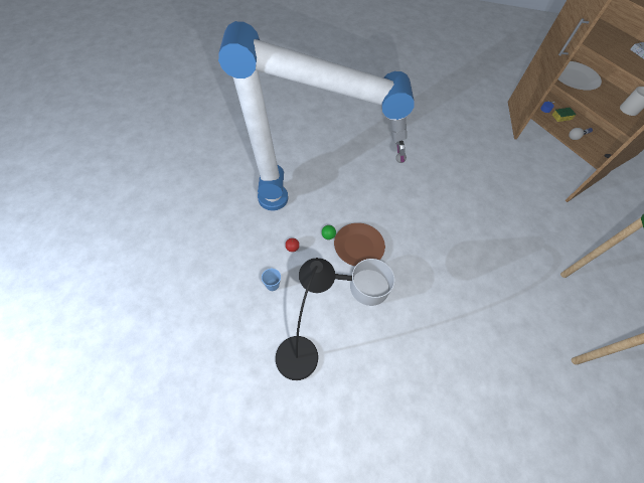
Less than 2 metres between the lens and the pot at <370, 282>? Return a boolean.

True

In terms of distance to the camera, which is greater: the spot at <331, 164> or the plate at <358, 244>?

The spot at <331, 164>

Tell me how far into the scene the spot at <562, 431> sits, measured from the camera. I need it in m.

1.22 metres

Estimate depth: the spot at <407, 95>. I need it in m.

1.16 metres

